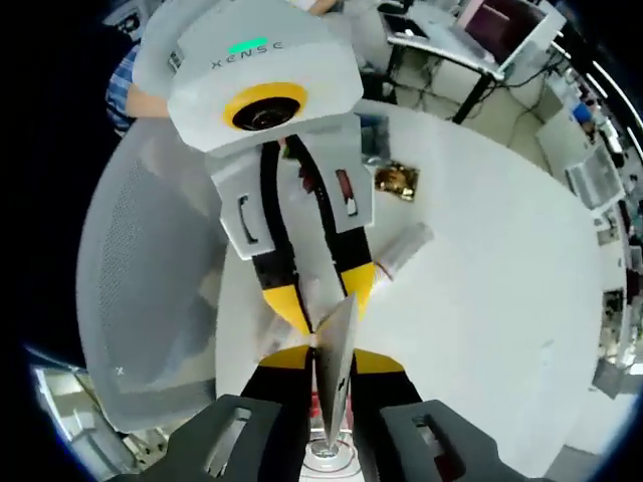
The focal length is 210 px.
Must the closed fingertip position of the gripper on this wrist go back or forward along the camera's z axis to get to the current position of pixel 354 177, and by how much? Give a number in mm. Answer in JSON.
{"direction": "back", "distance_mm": 20}

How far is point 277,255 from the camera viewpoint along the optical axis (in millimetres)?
117

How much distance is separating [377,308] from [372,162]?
20.3 cm

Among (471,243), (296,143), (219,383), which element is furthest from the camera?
(471,243)

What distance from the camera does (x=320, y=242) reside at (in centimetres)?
26.0

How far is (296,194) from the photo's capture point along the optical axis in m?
0.273

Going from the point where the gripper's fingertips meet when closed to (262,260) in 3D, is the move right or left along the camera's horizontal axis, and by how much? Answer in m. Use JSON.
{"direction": "left", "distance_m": 0.052}

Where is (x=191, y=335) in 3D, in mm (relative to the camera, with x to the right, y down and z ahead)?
(-192, 115, 224)

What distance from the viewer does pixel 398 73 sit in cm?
123.2

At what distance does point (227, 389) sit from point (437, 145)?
0.498 meters

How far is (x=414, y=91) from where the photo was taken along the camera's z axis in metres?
1.359

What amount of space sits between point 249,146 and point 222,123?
0.038 metres

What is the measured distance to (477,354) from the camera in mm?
234

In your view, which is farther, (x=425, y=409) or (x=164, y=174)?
(x=164, y=174)

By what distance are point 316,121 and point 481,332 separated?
0.330 meters

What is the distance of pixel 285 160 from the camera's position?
284 mm

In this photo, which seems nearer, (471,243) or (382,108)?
(471,243)

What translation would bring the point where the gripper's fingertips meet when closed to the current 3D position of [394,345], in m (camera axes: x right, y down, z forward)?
(0.063, 0.061, 0.108)

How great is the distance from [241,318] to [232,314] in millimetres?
13

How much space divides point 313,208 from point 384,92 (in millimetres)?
1448

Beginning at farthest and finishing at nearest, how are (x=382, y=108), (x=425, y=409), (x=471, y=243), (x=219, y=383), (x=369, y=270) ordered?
(x=382, y=108) → (x=471, y=243) → (x=219, y=383) → (x=369, y=270) → (x=425, y=409)

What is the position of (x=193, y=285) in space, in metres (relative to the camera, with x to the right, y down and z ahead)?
(-0.188, 0.047, 0.239)

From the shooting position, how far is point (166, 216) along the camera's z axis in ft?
0.645

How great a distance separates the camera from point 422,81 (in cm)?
127.8

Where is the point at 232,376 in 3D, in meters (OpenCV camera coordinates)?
(-0.129, 0.160, 0.215)

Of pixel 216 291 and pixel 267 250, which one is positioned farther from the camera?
pixel 216 291

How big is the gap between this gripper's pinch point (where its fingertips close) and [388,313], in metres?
0.130
